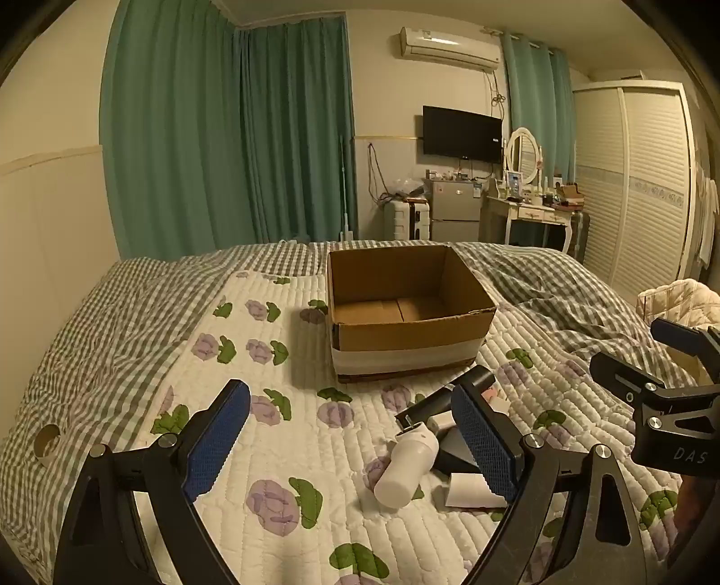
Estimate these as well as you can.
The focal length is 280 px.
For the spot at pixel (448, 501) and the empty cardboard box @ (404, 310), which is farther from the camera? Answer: the empty cardboard box @ (404, 310)
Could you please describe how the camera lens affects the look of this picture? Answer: The picture has a wide-angle, fisheye look, with curved lines and dark corners.
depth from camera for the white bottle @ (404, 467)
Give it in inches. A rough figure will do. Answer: 8 in
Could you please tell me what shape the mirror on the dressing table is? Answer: The mirror is oval.
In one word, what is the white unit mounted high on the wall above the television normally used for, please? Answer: Cooling
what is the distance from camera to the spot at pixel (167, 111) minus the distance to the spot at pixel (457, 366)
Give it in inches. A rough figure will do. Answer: 20 in
